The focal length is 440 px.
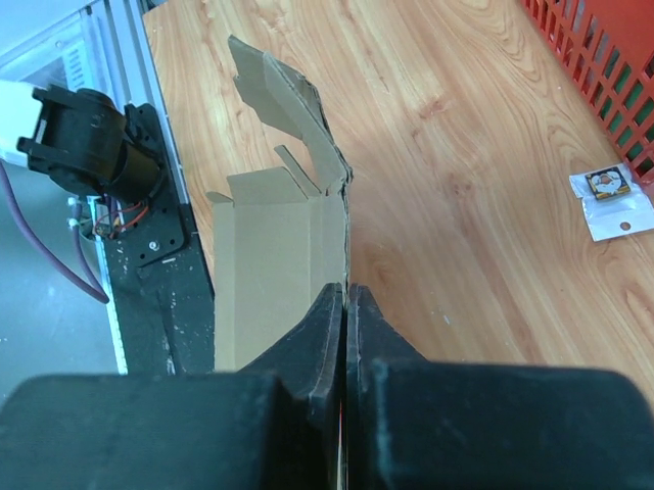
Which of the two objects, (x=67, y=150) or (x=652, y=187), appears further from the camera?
(x=67, y=150)

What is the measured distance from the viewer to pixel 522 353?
365 mm

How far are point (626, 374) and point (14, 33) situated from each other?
834mm

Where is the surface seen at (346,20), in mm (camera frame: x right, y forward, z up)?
(23, 494, 255)

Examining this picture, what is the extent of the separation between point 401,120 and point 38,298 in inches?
18.71

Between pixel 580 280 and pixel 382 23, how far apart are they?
33.5cm

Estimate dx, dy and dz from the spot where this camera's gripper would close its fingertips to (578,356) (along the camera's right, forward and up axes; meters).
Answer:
(0.207, 0.201, -0.075)

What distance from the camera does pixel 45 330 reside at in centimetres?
52.4

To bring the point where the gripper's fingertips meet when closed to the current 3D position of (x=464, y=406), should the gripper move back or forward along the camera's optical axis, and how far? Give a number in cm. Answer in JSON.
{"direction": "back", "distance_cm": 11.8}

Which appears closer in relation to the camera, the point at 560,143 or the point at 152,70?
the point at 560,143

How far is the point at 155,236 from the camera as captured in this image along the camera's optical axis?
49.7 centimetres

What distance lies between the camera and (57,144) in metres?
0.386

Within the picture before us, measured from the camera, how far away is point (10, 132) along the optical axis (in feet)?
1.210

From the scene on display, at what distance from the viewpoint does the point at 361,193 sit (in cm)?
44.3

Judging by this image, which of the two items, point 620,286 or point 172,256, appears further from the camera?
point 172,256

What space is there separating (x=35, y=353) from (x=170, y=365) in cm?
18.9

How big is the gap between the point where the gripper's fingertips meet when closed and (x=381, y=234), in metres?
0.284

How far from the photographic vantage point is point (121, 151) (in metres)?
0.451

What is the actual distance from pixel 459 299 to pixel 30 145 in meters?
0.391

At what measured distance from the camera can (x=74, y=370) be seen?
19.61 inches

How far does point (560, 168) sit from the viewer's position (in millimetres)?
387

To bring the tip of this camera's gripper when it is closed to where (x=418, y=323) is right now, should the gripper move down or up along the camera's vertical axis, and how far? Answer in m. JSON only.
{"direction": "down", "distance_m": 0.054}

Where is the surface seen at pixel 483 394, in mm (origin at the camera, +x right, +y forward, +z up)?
(12, 32, -11)

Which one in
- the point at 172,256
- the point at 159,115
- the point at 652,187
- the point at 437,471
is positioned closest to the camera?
the point at 437,471

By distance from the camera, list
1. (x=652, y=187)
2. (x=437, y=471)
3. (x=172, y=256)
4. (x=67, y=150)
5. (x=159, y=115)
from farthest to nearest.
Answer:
(x=159, y=115), (x=172, y=256), (x=67, y=150), (x=652, y=187), (x=437, y=471)

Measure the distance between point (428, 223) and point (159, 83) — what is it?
388 mm

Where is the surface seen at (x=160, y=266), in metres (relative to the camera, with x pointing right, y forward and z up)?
(-0.183, 0.491, -0.024)
